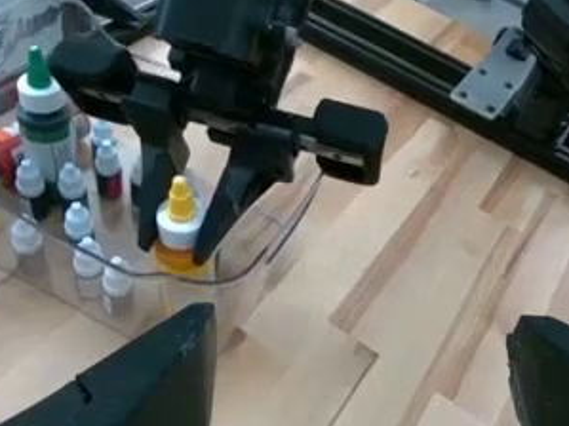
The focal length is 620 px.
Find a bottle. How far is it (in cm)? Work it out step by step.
Position in the image: (44, 115)
Opposite edges: (35, 46), (52, 181)
Size in pixels = sqrt((52 - 35)**2 + (181 - 46)**2) = 136 px
Physical size ~ 9.2 cm
Depth = focal length * physical size / size in pixels = 620 * 9.2 / 136 = 41.9 cm
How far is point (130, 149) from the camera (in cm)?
49.3
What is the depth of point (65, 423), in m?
0.06
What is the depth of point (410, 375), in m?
0.42
